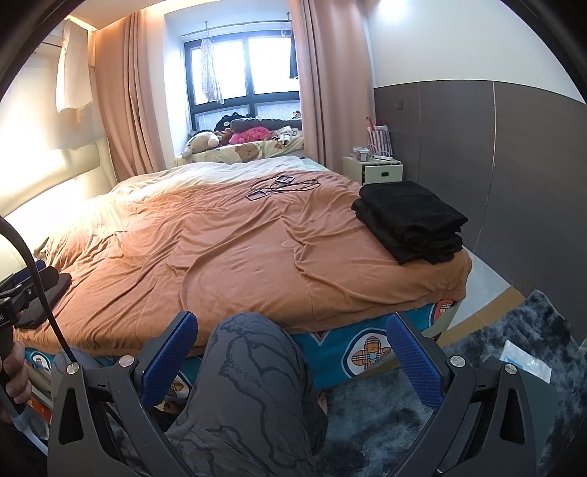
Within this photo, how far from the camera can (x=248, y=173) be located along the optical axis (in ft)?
4.090

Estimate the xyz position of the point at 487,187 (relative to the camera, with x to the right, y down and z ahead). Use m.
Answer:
(1.186, -0.380, 1.022)

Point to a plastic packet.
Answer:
(524, 361)

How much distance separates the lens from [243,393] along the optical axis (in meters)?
0.232

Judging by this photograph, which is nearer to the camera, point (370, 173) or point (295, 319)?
point (295, 319)

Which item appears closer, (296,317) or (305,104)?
(296,317)

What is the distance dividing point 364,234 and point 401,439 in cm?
60.4

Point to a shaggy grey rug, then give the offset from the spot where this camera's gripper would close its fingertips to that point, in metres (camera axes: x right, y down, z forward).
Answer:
[407,403], offset (0.351, 0.429, 0.416)

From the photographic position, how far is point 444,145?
4.170 feet

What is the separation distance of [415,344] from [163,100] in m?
2.113

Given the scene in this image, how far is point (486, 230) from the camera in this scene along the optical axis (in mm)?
1094

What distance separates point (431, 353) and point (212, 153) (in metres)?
1.891

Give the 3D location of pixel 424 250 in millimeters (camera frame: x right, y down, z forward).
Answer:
(316, 0, 500)

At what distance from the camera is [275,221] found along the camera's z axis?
0.722m

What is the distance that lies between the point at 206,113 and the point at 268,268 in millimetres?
2465

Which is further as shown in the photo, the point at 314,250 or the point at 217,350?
the point at 314,250

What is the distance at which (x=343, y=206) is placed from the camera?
773 millimetres

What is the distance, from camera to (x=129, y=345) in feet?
1.248

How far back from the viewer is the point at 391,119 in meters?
1.715

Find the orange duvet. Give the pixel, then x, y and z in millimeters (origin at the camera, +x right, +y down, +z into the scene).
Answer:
(219, 250), at (-183, -2, 591)
